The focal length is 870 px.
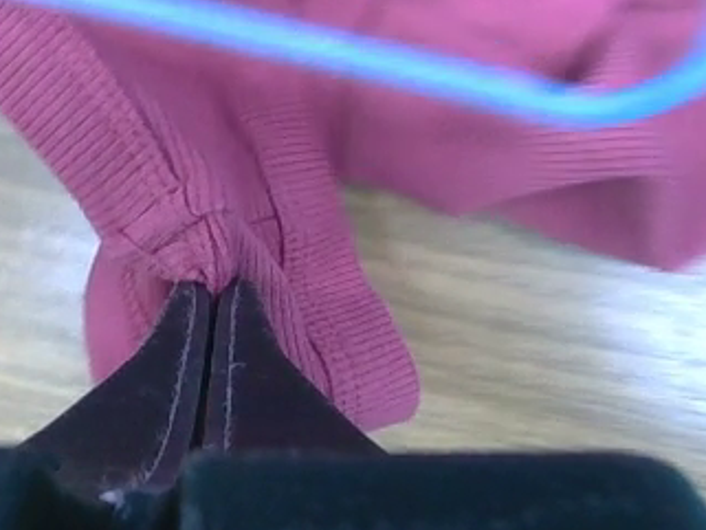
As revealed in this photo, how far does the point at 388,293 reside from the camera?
212mm

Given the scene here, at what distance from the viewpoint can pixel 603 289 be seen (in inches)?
8.09

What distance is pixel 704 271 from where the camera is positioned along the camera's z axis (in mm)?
202

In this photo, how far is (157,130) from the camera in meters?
0.150

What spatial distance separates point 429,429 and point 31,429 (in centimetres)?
10.7

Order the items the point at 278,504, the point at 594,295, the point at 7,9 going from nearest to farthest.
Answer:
the point at 278,504 < the point at 7,9 < the point at 594,295

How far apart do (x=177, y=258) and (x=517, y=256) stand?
3.67 inches

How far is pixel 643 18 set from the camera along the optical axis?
170 mm

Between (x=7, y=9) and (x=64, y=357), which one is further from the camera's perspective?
(x=64, y=357)

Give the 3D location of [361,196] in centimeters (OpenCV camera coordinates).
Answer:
(0.2, -1.6, 20.8)

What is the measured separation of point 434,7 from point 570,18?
26 millimetres

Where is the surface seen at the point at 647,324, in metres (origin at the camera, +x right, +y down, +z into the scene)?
(0.066, 0.013, 0.206)

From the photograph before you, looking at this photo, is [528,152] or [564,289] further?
[564,289]

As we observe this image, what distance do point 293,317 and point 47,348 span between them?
97mm

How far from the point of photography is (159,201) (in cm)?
14.8

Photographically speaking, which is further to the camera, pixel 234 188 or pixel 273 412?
pixel 234 188

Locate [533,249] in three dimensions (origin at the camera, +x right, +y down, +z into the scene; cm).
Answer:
(4.1, -0.4, 20.6)

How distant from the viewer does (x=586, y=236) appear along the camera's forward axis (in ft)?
0.628

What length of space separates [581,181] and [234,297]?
74mm

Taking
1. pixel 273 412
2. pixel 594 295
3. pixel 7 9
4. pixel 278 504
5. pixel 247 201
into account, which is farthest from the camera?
pixel 594 295

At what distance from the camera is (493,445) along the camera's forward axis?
216mm

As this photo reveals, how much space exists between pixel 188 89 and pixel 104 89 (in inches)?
0.90

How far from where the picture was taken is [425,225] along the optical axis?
20.7cm
